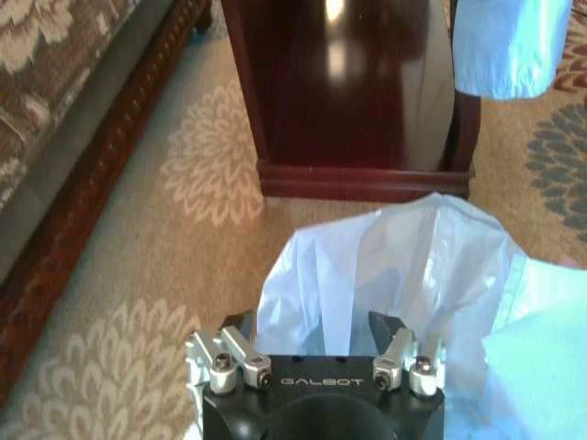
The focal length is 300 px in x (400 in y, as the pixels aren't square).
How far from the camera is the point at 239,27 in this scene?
1.588 feet

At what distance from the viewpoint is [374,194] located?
2.136 ft

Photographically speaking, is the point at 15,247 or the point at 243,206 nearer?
the point at 15,247

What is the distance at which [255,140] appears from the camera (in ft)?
2.054

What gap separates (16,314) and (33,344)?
0.169 ft

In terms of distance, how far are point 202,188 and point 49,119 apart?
330mm

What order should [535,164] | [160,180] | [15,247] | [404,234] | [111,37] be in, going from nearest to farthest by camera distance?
1. [404,234]
2. [15,247]
3. [111,37]
4. [535,164]
5. [160,180]

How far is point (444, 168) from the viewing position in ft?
1.949

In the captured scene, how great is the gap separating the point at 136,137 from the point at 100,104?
0.107 metres

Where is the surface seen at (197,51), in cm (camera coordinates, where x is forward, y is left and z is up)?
(105.8, 35.7, 45.6)

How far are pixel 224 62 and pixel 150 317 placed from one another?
0.688 m

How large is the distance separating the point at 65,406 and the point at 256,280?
0.382 meters

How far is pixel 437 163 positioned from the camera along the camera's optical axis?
59.9cm

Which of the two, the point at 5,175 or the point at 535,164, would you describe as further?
the point at 535,164

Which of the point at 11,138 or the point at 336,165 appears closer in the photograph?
the point at 11,138

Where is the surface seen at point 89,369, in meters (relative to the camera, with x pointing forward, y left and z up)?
(0.565, 0.399, -0.212)

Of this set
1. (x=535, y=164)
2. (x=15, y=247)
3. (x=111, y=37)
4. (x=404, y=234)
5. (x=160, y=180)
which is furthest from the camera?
(x=160, y=180)

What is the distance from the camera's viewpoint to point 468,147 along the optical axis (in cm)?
56.1

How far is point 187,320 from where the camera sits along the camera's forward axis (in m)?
0.590

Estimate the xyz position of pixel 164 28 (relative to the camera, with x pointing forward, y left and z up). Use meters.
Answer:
(0.849, 0.381, 0.416)

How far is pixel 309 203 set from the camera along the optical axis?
26.85 inches

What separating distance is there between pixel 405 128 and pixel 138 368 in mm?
648

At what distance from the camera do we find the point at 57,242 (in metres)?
0.545
